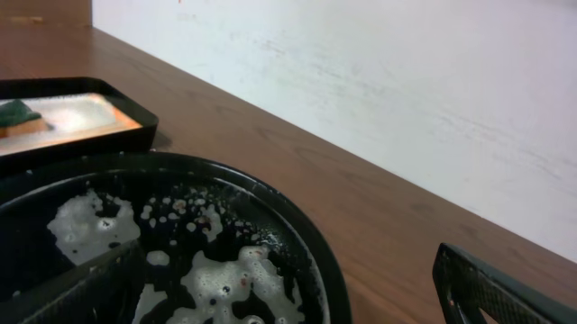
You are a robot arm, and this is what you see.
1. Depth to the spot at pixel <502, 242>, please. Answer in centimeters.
Approx. 50.3 cm.
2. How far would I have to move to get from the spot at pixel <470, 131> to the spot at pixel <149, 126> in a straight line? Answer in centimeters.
Approx. 53.8 cm.
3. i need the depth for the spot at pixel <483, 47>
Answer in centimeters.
Approx. 47.8 cm.
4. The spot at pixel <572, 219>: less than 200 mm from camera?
No.
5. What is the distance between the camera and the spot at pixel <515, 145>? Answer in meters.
Approx. 0.506 m.
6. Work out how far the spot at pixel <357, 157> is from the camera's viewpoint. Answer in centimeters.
Approx. 62.6 cm.
